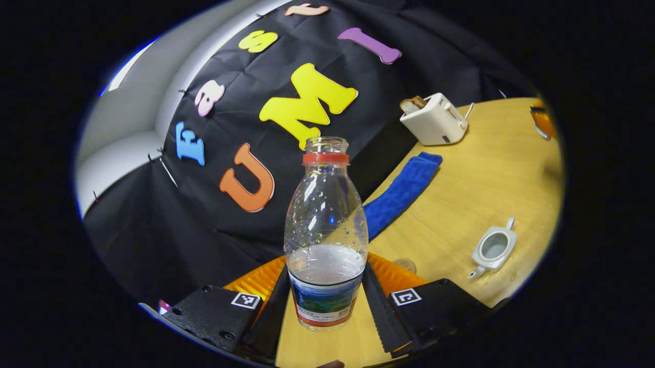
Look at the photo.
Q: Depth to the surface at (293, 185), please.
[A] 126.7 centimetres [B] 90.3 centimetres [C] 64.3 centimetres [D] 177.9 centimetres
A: C
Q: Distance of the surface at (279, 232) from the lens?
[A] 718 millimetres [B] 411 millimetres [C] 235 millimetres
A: A
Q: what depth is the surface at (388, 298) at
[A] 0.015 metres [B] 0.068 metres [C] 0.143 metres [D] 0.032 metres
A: B
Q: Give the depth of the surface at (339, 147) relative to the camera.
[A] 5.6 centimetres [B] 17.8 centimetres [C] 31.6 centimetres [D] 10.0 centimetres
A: D
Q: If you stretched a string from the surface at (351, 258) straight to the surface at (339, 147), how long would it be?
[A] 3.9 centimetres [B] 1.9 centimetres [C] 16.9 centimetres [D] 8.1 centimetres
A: D
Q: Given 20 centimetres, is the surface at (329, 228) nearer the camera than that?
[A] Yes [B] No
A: A
